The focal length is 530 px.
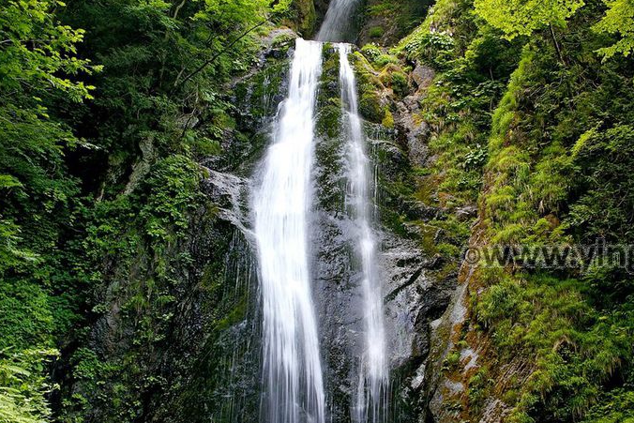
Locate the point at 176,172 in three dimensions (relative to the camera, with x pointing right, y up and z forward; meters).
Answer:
(-3.14, 0.87, 12.56)

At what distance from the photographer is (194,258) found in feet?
37.4

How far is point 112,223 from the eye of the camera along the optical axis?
461 inches

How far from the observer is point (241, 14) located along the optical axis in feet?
44.5

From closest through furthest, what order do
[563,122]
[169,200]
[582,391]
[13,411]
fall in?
[13,411] < [582,391] < [563,122] < [169,200]

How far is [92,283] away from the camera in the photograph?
1091 cm

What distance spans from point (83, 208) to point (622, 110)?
1073 cm

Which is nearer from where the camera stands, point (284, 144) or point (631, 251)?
point (631, 251)

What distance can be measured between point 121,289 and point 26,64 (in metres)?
4.32

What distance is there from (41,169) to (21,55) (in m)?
2.52

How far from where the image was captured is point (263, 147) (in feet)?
46.5

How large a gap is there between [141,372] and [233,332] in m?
1.81

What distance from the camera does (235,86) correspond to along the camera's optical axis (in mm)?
16010

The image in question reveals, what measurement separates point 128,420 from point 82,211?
180 inches

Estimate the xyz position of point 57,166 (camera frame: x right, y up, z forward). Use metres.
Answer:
(-5.40, 0.91, 11.95)

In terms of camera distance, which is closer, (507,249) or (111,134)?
(507,249)

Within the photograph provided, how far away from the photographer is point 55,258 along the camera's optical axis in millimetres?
10966

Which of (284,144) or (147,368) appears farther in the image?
(284,144)

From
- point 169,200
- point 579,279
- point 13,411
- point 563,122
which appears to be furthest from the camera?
point 169,200

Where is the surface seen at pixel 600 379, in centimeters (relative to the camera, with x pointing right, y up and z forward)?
(369, -218, 637)

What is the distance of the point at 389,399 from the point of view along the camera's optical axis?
8.85 meters

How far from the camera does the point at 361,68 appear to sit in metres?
15.7

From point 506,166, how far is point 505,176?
26cm
